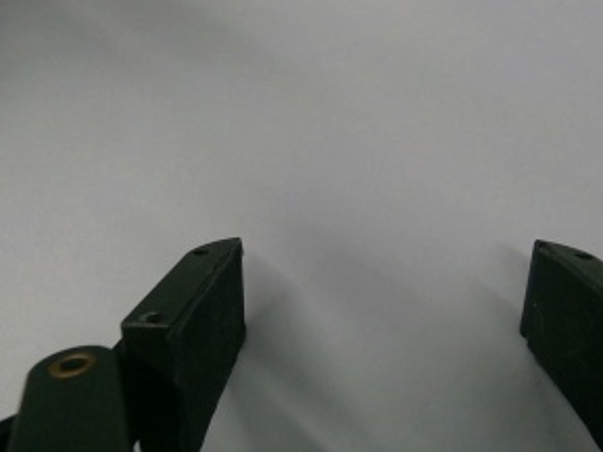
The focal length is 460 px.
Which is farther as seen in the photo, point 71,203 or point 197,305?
point 71,203

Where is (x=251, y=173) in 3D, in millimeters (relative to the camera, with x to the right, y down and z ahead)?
(-14, -15, 130)

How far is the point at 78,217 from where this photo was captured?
0.415 feet

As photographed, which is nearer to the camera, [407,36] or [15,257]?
[15,257]

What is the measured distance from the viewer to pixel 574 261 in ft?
0.24

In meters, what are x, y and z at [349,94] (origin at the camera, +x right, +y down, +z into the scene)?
(0.015, -0.041, 0.143)

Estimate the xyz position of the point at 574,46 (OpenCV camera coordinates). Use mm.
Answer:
(94, -62, 148)

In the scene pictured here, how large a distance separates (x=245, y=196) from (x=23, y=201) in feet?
0.20

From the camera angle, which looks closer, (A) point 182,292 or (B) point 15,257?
(A) point 182,292

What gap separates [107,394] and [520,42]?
161 millimetres

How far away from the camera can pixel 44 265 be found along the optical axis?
0.12m

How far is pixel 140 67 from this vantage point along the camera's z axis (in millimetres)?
157

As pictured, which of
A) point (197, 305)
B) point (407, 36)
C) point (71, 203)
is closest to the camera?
point (197, 305)

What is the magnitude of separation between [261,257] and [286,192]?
0.81 inches

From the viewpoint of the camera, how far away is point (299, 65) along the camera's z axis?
152 mm

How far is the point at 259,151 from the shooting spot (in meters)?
0.13

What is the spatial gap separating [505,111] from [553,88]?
0.065 feet

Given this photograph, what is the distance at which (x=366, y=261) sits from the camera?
11.2 centimetres

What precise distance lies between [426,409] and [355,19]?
0.13 m

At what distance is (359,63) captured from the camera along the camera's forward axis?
0.15 metres

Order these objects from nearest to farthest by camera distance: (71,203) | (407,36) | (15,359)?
(15,359)
(71,203)
(407,36)

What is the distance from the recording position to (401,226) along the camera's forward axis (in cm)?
11.6

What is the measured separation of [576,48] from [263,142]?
0.365 feet
